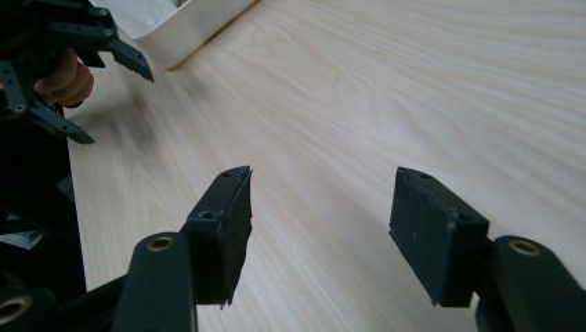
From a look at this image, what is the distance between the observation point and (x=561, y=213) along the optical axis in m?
0.137

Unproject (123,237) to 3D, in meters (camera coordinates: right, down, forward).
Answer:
(-0.135, 0.057, 0.240)

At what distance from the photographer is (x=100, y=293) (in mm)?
62

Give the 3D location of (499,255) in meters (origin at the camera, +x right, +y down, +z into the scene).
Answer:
(0.044, 0.019, 0.063)

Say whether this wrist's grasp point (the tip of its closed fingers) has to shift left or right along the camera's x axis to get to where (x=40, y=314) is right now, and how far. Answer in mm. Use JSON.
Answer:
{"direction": "left", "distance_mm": 53}

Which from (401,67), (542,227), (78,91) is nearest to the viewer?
(542,227)

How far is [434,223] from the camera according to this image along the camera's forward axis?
0.076 m

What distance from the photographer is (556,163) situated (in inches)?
5.83

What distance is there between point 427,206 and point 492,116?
5.12 inches

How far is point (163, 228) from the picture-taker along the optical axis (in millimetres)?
227

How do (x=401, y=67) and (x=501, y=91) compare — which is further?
(x=401, y=67)

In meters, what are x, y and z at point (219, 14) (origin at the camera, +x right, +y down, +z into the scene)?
(-0.085, -0.175, 0.347)

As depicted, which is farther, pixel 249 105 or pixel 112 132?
pixel 112 132

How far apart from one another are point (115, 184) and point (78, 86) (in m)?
0.110

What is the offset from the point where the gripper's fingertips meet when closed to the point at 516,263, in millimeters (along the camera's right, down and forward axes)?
(36, 13, -52)

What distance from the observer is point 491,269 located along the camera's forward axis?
2.54 inches

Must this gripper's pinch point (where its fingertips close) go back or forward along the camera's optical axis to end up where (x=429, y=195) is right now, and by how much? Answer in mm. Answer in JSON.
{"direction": "back", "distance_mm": 33}

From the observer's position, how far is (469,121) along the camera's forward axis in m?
0.178

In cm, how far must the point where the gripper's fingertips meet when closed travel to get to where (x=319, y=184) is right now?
8.4

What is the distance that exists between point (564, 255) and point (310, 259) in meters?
0.116

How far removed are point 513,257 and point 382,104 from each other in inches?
6.38

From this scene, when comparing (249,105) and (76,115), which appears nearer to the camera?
(249,105)

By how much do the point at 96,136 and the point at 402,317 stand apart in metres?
0.368

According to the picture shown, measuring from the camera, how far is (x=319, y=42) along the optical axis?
27.8 centimetres

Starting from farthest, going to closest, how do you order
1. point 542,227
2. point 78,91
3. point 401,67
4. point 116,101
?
point 116,101 > point 78,91 > point 401,67 > point 542,227

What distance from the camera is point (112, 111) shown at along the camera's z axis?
0.368 meters

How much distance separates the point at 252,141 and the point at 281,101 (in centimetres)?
4.3
